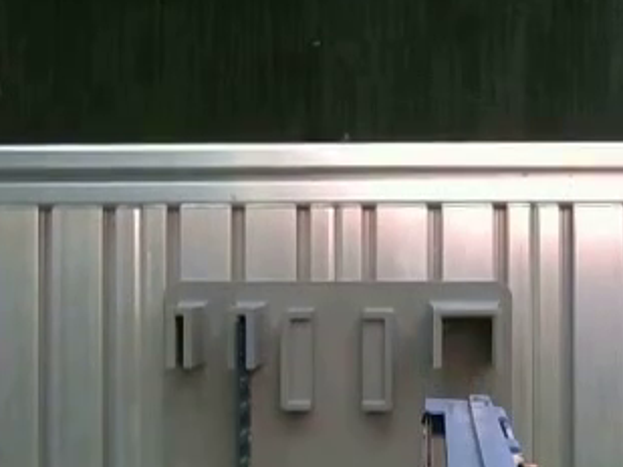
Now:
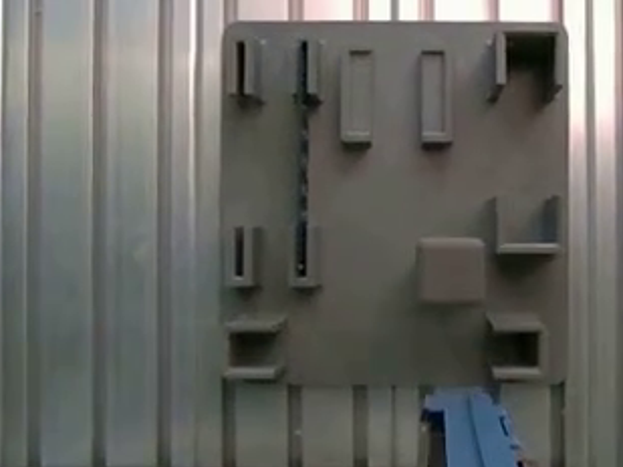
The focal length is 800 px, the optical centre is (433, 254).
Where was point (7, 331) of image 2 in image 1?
out of view
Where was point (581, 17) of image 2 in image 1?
[526, 271]
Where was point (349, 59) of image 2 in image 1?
[289, 326]
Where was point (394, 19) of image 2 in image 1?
[336, 279]
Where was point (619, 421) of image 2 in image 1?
out of view
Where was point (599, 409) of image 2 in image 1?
out of view
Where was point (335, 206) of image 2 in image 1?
[277, 466]
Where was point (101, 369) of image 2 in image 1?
out of view
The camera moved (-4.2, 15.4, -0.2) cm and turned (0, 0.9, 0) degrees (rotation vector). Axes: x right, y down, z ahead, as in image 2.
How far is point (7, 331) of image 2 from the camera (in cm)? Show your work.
Same point in image 1: out of view, so can't triangulate
Estimated depth ≈ 47.7 cm
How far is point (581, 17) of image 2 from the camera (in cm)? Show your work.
Same point in image 1: (526, 271)
Lens distortion: small
Without the rotation = (526, 271) rotated by (0, -0.9, 0) degrees = (513, 271)
Parallax in y = 271 − 17 = 254 px
Pixels from centre = 271 − 254 = 17 px
Depth = (focal length × move down − pixels from centre × move ahead) / parallax = (800 × 15.4 − 17 × (-0.2)) / 254 = (12320 − (-3.4)) / 254 = 12323.4 / 254 = 48.5 cm
